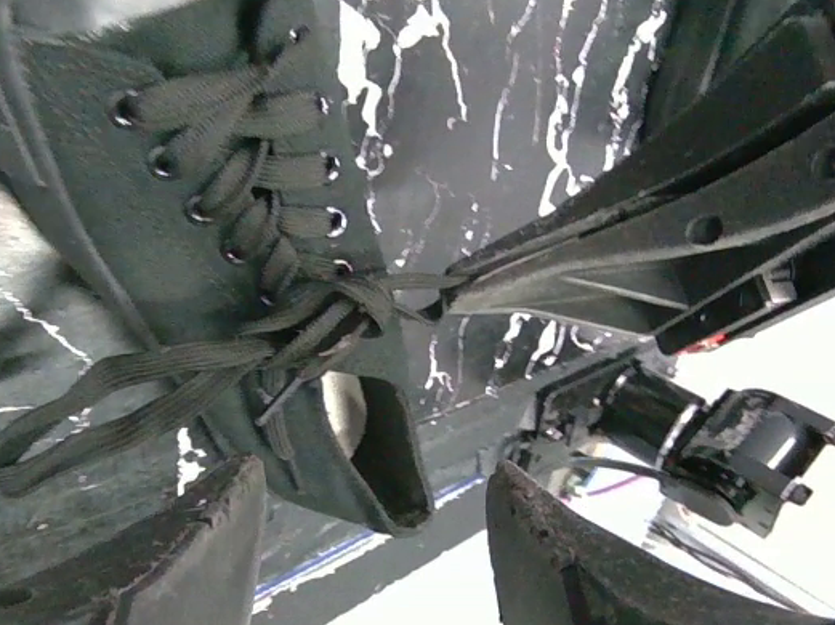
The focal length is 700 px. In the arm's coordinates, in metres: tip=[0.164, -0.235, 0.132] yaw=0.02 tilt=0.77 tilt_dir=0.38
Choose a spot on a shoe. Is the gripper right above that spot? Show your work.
Shoe: at (153, 96)
Going straight down, the gripper lands at: (173, 312)
Offset right in the picture ≈ 0.001 m
Offset up in the picture ≈ 0.062 m
Picture right, in the arm's axes = (cos(yaw), sin(yaw)) = (cos(0.02), sin(0.02)) = (1.000, 0.020)
Picture up, in the arm's axes = (-sin(yaw), cos(yaw)) = (-0.020, 1.000)
Move = offset right × picture right + offset up × picture up = 0.001 × (1.000, 0.020) + 0.062 × (-0.020, 1.000) = (0.000, 0.062) m
New position = tip + move = (0.164, -0.235) + (0.000, 0.062) = (0.164, -0.173) m
Length of the move = √(0.000² + 0.062²) = 0.062 m
Lined up (within 0.02 m)? 0.062 ≥ 0.02, so no
